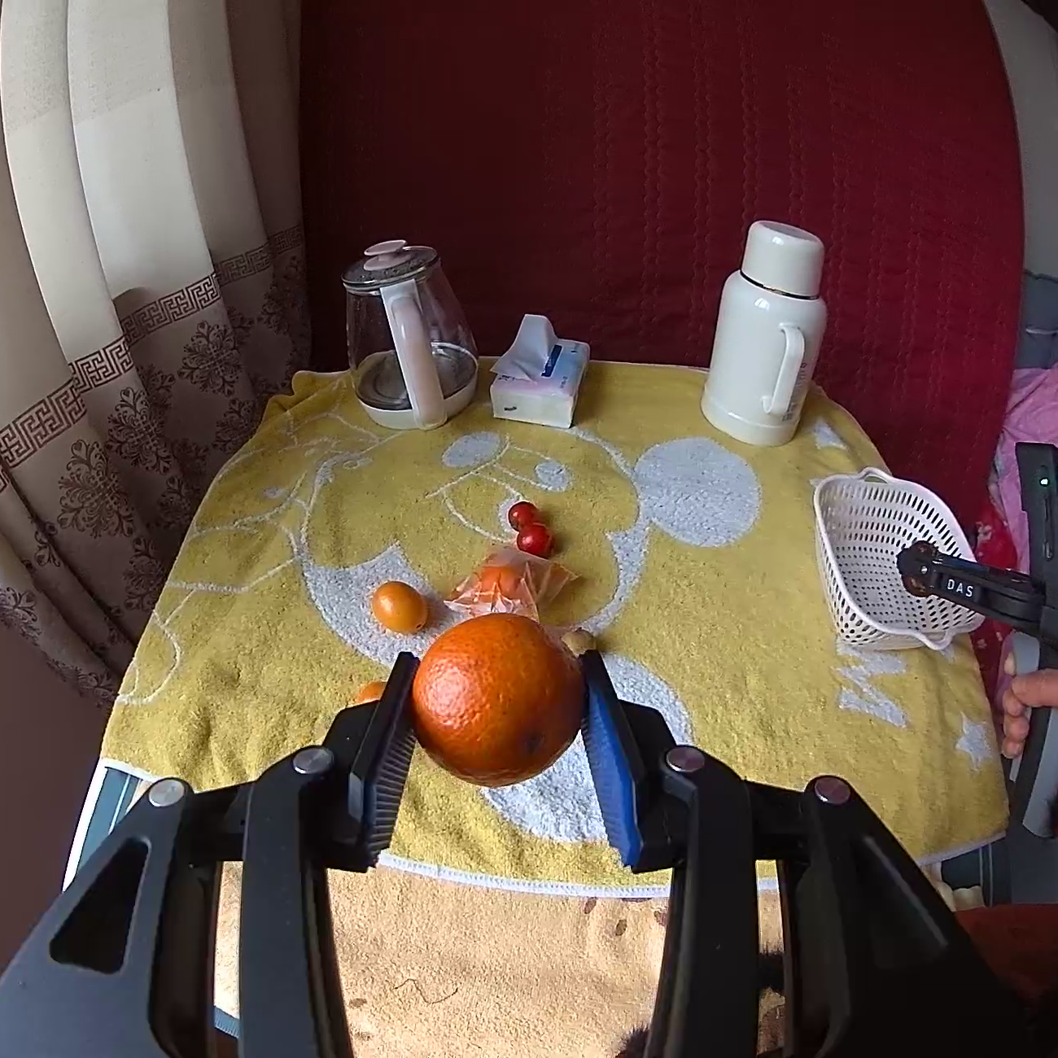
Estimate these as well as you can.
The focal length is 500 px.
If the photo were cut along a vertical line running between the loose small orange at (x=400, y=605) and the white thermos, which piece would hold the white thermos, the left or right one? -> right
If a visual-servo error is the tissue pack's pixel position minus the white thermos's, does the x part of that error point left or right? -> left
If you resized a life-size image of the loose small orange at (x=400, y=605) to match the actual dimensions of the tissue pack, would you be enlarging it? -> yes
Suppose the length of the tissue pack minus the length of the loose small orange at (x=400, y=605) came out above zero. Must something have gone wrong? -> no
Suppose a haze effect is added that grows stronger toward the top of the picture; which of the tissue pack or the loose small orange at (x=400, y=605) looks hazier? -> the tissue pack
